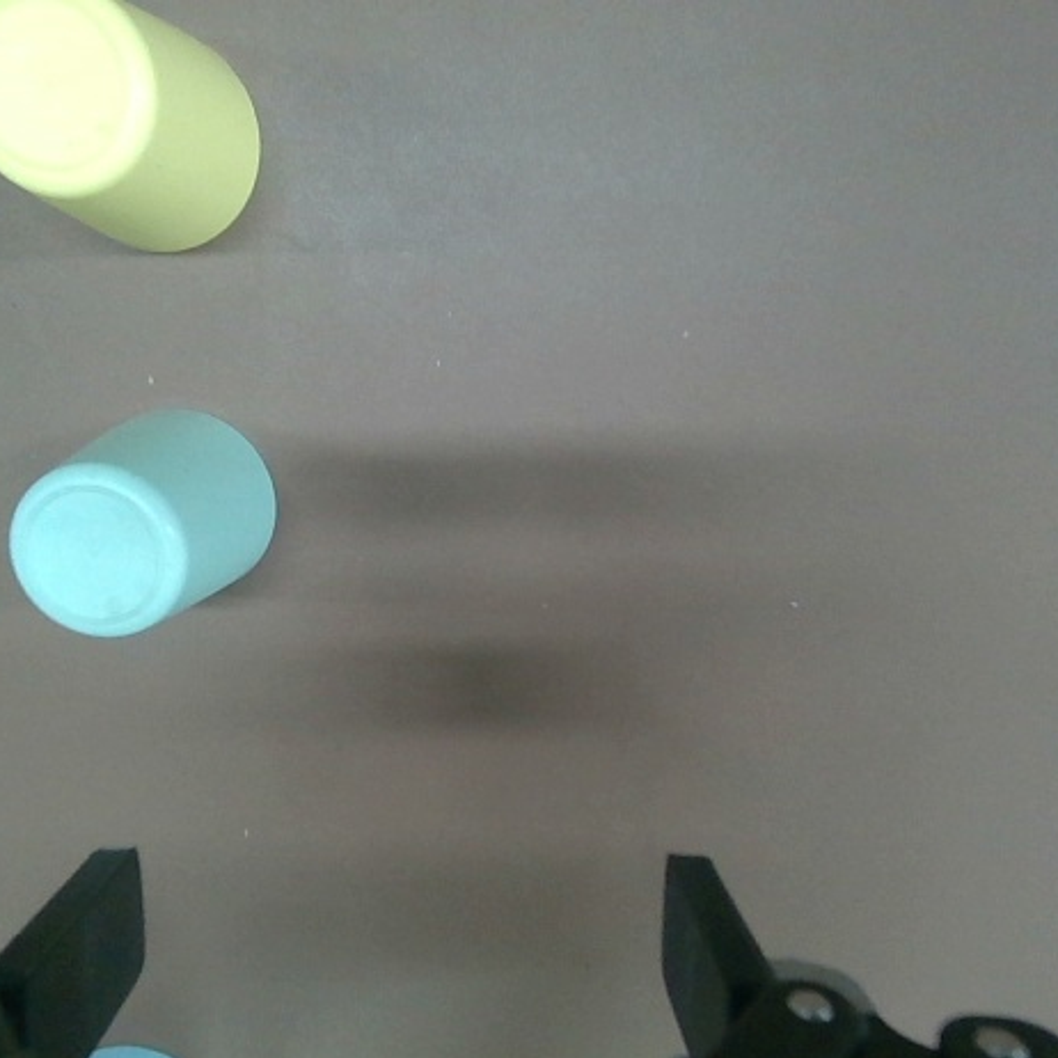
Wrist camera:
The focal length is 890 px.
Measured across, the blue cup at (156, 516) comes to 0.062 m.
Going straight from the blue cup at (156, 516) to the yellow cup at (95, 104) covers 0.116 m.
